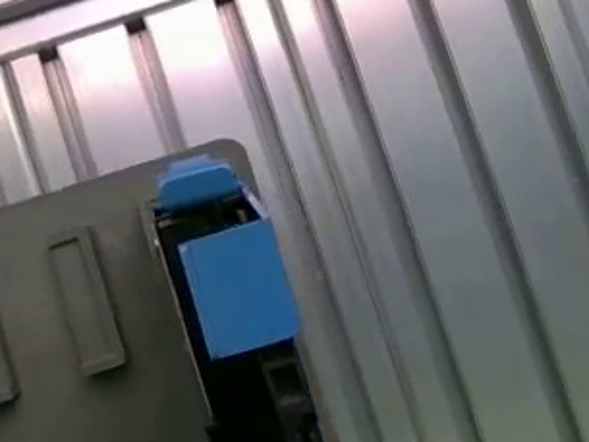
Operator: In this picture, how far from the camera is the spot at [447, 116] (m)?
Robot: 0.332 meters
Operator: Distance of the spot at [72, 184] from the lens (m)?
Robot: 0.311 meters
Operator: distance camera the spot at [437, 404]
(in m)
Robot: 0.332 meters
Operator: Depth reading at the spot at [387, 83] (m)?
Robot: 0.329 meters
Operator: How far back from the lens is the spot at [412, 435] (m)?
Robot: 0.330 meters
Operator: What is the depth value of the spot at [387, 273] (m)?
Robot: 0.329 meters
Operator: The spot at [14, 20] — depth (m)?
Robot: 0.315 meters
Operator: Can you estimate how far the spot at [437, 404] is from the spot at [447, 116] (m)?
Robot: 0.120 meters
